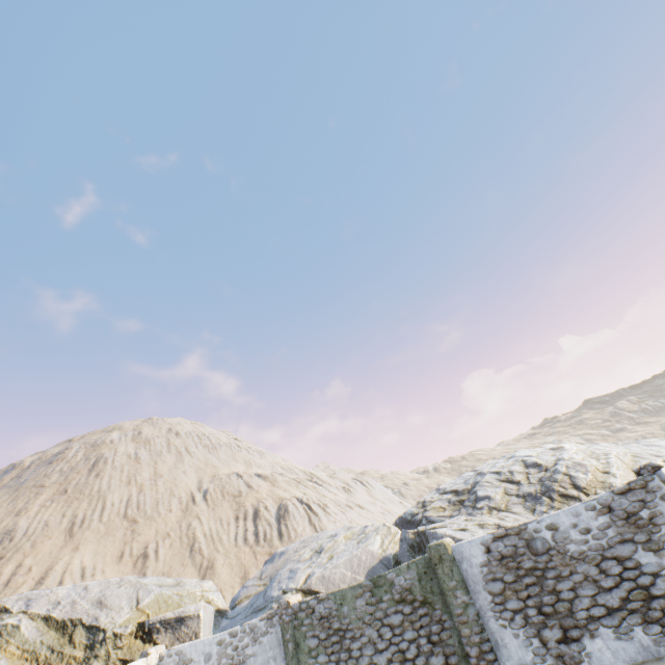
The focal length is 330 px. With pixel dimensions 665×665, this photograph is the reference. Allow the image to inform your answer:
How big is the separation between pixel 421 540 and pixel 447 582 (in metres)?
4.10

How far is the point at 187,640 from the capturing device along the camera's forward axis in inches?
554

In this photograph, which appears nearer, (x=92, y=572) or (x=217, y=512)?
(x=92, y=572)

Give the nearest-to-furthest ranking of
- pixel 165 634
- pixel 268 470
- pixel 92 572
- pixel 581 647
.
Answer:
pixel 581 647, pixel 165 634, pixel 92 572, pixel 268 470

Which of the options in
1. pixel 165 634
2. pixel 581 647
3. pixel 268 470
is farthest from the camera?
pixel 268 470

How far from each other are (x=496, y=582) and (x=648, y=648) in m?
3.00

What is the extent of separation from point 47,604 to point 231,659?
10.7 meters

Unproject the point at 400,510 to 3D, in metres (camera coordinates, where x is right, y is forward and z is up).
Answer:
(13.98, 68.31, -36.61)

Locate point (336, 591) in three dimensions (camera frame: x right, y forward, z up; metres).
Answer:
(0.12, 11.21, -8.74)

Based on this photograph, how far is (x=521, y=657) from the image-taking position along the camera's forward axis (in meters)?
8.16

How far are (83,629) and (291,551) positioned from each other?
9850 millimetres

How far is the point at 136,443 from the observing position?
66.8m

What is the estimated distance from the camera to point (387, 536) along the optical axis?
15.6m

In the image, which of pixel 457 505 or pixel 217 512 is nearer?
pixel 457 505

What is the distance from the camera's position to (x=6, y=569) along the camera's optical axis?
1340 inches

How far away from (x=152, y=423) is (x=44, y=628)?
71.7 m

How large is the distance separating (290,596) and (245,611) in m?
5.14

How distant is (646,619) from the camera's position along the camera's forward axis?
288 inches

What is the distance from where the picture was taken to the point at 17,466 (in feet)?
213

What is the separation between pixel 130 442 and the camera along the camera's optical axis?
6688 centimetres

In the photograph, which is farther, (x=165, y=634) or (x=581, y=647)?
(x=165, y=634)

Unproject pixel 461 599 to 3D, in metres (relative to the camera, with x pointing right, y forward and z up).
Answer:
(3.54, 9.11, -7.30)

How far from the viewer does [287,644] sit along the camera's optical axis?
11.4 metres
